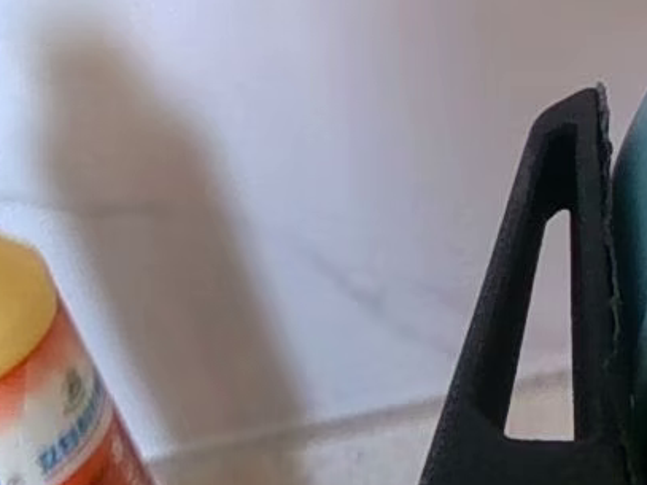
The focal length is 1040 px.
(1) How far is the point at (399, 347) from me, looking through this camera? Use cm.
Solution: Approximately 34.9 cm
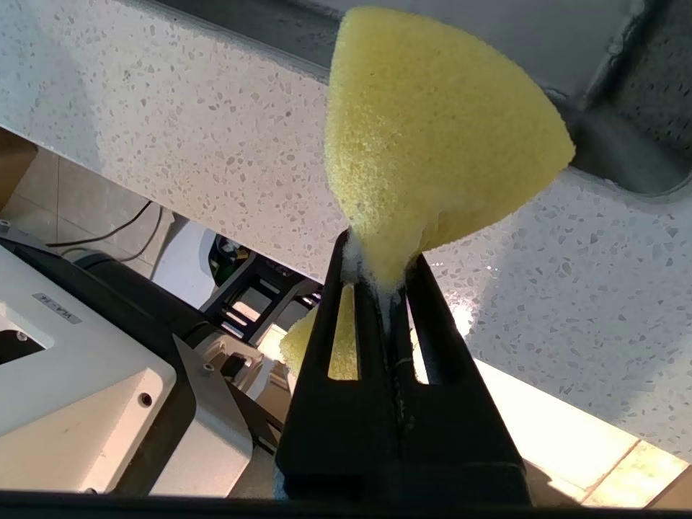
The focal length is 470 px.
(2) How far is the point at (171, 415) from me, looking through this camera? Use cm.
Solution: Approximately 34.3 cm
